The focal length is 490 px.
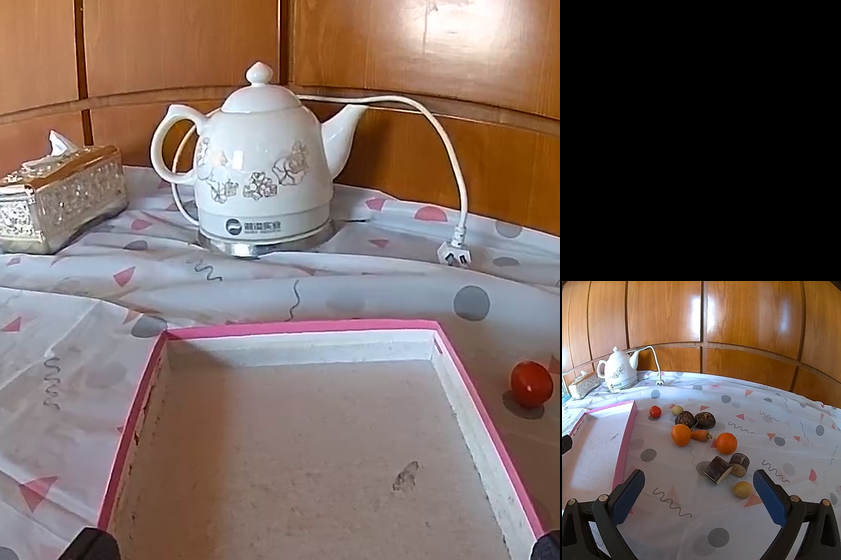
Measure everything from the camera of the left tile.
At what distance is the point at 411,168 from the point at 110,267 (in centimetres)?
35.4

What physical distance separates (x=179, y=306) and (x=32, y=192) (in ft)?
0.907

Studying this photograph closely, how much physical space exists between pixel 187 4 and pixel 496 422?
64.1 cm

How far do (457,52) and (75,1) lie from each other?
0.605 metres

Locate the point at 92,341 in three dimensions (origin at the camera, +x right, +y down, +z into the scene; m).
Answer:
(-0.150, 0.043, 0.372)

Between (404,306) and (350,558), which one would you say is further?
(404,306)

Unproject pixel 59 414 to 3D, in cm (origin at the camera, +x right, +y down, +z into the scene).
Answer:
(-14.6, 8.1, 29.3)

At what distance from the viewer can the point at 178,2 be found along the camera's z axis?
2.009 feet

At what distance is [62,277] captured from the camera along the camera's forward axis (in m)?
0.492

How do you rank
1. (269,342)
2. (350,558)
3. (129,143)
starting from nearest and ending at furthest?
(350,558) → (269,342) → (129,143)

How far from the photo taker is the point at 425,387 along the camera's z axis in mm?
296

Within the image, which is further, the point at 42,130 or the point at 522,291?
the point at 42,130

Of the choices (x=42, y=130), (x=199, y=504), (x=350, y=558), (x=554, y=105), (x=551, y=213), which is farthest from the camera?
(x=42, y=130)

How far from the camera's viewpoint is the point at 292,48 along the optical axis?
0.575m

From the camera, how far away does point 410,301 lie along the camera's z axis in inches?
15.34

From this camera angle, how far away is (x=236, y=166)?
47.5cm

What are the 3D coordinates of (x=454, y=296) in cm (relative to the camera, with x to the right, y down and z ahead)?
(14.2, 1.0, 38.6)

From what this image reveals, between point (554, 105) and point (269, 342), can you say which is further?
point (554, 105)

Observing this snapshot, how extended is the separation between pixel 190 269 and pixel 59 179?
243mm

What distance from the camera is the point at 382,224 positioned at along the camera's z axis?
56.6 cm

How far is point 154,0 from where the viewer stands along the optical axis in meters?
0.626

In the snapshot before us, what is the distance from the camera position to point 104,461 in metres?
0.252

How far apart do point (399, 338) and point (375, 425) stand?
71 millimetres
